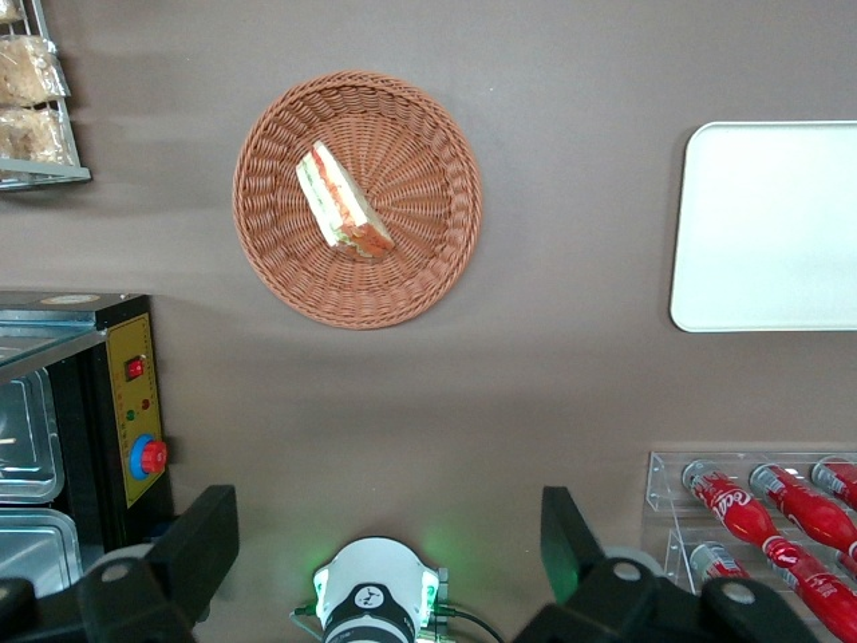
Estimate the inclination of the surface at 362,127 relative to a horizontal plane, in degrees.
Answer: 3
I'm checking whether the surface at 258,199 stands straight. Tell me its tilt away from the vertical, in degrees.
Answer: 33
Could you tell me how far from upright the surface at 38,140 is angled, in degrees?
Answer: 75
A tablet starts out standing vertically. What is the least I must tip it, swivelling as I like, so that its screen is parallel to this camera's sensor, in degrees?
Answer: 77
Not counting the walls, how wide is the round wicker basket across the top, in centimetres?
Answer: 27
